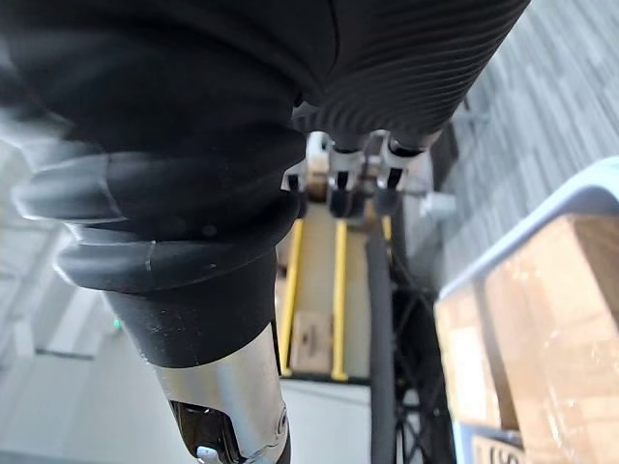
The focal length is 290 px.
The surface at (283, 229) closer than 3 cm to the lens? No.
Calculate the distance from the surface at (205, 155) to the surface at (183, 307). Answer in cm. Roughly 3.7 cm.
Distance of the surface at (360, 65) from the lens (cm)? Roughly 6.6 cm.
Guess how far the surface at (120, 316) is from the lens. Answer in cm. Roughly 7.0 cm.
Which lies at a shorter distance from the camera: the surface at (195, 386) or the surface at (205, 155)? The surface at (205, 155).
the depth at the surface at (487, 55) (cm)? Roughly 7.1 cm.
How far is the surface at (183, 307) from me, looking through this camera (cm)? Roughly 7.0 cm.
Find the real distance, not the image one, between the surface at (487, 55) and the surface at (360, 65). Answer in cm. Roughly 3.3 cm.
